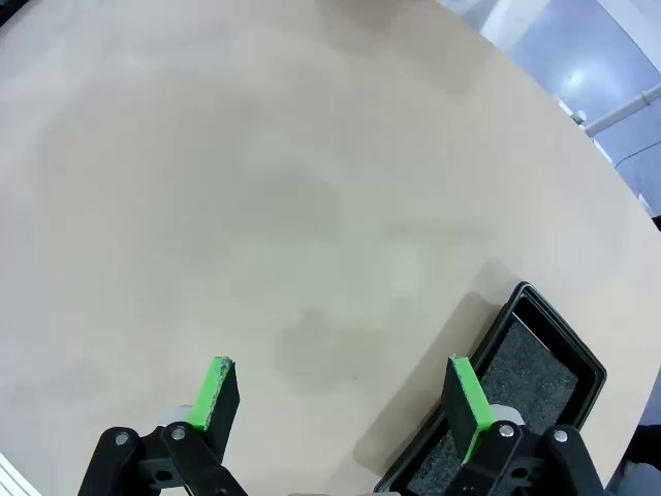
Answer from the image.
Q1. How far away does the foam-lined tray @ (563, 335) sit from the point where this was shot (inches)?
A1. 10.3

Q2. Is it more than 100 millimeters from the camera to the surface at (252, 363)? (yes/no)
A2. Yes.

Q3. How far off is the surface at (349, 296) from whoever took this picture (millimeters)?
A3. 263

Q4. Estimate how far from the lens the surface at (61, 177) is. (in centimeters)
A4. 23.5

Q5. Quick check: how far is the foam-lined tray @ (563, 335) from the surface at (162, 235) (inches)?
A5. 12.7

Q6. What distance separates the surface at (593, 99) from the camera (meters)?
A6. 1.276

